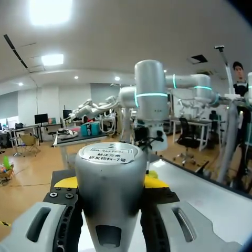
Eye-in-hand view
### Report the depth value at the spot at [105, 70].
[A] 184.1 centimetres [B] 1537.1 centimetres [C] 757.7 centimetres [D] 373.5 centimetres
D

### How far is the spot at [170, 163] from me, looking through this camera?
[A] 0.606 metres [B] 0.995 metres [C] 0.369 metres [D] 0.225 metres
A

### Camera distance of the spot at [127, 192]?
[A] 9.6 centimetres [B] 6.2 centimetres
B

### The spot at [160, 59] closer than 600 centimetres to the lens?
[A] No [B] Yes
B

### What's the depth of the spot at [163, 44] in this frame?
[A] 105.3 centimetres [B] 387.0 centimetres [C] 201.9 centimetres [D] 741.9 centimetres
C

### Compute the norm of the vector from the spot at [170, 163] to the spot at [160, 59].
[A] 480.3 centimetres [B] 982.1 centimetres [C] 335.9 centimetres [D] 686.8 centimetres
C

